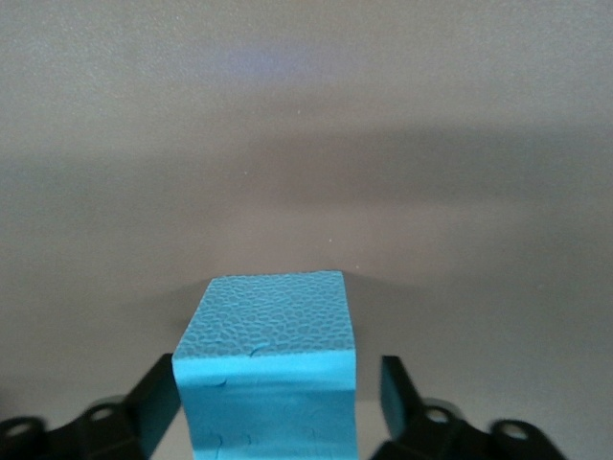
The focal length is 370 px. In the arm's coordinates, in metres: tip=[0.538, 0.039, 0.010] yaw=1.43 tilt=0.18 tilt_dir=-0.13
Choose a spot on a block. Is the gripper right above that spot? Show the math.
Block: pixel (264, 355)
Going straight down, the gripper lands at: (284, 366)
Gap right in the image ≈ -0.004 m
Gap up in the image ≈ 0.034 m
Image right, in the arm's axes = (cos(yaw), sin(yaw)) = (cos(1.43), sin(1.43)) = (0.140, 0.990)
Image up, in the arm's axes = (-sin(yaw), cos(yaw)) = (-0.990, 0.140)
Move = gap right × image right + gap up × image up = -0.004 × (0.140, 0.990) + 0.034 × (-0.990, 0.140) = (-0.034, 0.001) m
Goal = tip + move = (0.538, 0.039) + (-0.034, 0.001) = (0.504, 0.040) m
Distance to move = √((-0.034)² + 0.001²) = 0.034 m
Lined up (within 0.02 m)? 0.034 ≥ 0.02, so no
